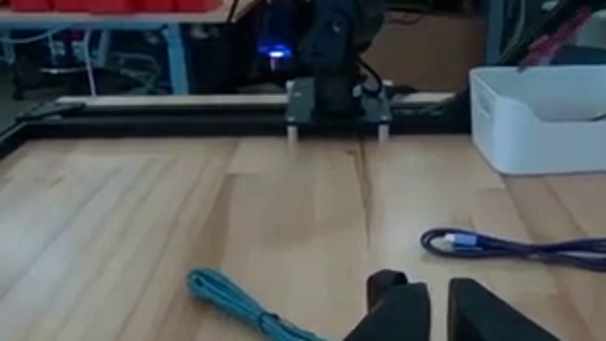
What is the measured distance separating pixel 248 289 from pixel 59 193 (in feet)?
0.883

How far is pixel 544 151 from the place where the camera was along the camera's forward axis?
610 millimetres

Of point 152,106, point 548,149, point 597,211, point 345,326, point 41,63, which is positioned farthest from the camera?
point 41,63

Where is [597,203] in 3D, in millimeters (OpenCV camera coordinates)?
(274, 30, 555)

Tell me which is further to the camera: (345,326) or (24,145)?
(24,145)

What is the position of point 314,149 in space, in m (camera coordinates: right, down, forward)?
(0.016, -0.024, 0.725)

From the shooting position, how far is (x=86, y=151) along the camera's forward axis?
748 mm

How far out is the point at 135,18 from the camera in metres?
2.175

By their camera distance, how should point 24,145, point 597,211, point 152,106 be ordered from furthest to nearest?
point 152,106 → point 24,145 → point 597,211

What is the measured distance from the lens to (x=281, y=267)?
0.482 metres

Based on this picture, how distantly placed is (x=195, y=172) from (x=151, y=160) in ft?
0.216

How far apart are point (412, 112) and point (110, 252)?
40.0 cm

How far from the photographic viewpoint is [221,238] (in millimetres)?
533

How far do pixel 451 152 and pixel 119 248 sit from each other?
0.363 meters

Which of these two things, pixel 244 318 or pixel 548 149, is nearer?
pixel 244 318

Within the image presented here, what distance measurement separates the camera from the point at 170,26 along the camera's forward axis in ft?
7.726

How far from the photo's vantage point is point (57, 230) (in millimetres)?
561

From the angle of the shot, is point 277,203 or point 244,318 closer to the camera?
point 244,318

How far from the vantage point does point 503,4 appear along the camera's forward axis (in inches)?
87.84

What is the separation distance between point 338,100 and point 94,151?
0.922 ft

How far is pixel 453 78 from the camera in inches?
88.06

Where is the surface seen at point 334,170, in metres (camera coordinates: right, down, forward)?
(0.034, 0.001, 0.664)

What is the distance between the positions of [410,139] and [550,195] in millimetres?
208
